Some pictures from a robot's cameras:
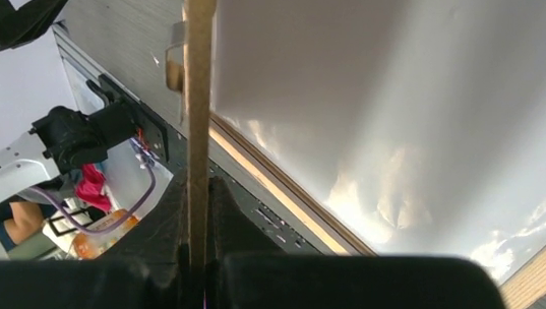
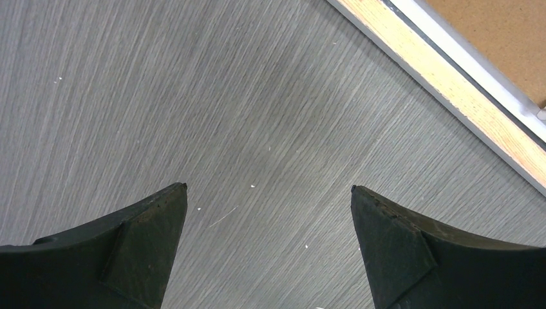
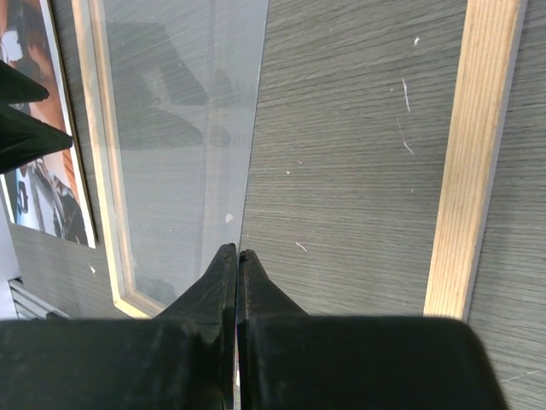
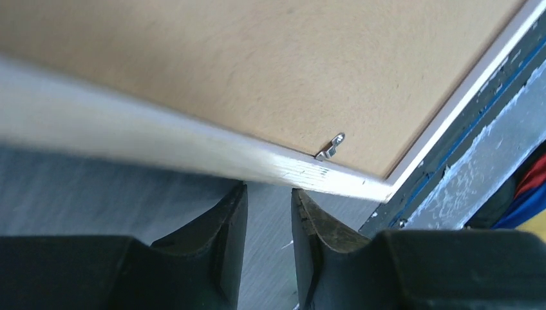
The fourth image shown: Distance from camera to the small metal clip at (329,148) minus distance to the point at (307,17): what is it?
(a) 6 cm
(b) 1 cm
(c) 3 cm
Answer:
a
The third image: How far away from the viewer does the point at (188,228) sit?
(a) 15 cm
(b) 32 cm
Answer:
b
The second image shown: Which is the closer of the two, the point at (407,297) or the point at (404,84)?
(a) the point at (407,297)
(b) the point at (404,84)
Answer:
a
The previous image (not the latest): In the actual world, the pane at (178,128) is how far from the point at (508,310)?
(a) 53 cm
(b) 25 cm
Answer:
b
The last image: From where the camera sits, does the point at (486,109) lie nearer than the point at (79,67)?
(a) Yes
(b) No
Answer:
b
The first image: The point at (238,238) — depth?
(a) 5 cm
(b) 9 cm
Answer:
b
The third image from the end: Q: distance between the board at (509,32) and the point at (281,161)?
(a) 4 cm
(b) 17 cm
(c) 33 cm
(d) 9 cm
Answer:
b
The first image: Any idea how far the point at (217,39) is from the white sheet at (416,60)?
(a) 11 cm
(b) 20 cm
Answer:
b
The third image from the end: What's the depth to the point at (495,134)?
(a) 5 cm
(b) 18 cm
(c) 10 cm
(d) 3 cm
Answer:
b
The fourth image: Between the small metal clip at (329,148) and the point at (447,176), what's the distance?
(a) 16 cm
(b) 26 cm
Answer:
b
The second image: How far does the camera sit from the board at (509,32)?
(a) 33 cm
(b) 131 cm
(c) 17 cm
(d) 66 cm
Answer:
c
